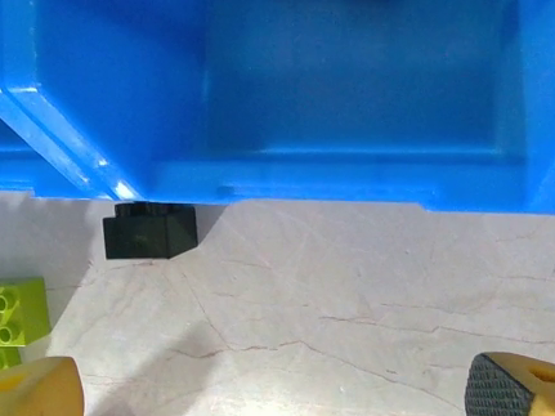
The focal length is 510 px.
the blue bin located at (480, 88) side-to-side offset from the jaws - 8.4 cm right
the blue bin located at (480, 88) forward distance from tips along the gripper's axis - 13.4 cm
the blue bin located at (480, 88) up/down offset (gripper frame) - 2.0 cm up
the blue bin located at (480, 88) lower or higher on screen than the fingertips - higher
